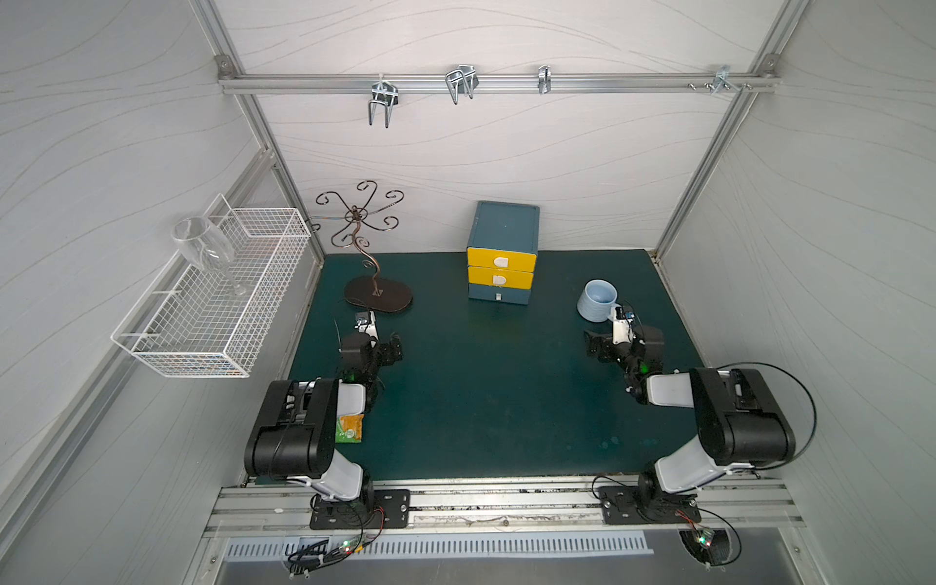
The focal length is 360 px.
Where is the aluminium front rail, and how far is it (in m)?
(246, 510), 0.763 m
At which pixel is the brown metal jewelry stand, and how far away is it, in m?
(366, 292), 1.107 m
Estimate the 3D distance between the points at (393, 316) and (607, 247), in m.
0.764
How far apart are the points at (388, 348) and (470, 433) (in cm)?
28.2
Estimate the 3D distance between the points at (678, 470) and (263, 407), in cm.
66.0
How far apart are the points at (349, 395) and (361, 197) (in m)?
0.519
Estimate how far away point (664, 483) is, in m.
0.642
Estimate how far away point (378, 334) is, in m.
0.858
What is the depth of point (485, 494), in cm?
77.9
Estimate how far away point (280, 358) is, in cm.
103.1
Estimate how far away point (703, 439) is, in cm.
50.8
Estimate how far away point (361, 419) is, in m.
0.853
